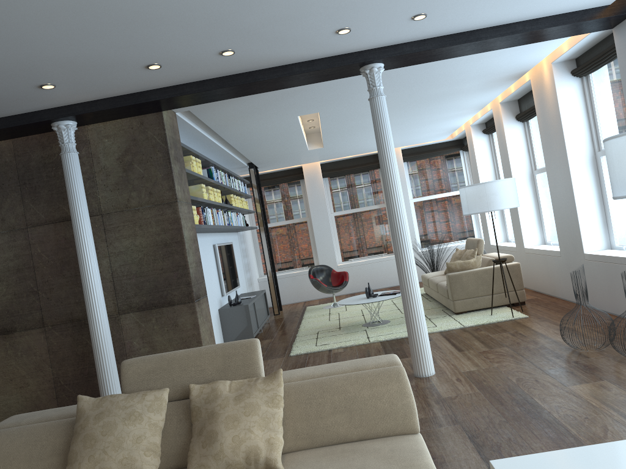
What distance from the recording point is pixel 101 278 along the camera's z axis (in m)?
5.37

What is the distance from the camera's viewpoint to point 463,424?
3707mm

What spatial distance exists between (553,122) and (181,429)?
589 cm

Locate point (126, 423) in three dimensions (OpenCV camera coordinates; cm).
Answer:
(-94, 95, 273)

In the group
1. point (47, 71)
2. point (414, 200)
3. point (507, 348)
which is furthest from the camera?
point (414, 200)

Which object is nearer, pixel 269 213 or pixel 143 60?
pixel 143 60

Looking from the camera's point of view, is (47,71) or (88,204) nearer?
(47,71)

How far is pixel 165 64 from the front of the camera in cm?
433

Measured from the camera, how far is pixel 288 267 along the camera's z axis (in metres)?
12.4

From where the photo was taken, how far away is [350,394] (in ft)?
9.25

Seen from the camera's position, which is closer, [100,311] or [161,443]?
[161,443]

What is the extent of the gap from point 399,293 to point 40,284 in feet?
15.2

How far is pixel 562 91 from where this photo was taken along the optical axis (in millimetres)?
6520

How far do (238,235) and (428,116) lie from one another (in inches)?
169

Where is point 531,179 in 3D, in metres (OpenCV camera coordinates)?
(3.45, -0.86, 8.56)

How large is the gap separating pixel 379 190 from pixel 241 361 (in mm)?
9758

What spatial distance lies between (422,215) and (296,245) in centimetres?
294

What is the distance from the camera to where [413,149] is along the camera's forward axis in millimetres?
12224

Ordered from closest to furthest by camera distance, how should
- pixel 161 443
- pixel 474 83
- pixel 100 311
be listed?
pixel 161 443 < pixel 100 311 < pixel 474 83

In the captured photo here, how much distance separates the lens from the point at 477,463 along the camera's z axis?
3.12 m

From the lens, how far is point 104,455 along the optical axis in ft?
8.73

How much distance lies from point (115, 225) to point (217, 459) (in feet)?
11.1

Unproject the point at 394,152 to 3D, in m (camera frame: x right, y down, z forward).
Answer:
(0.74, -0.75, 4.98)
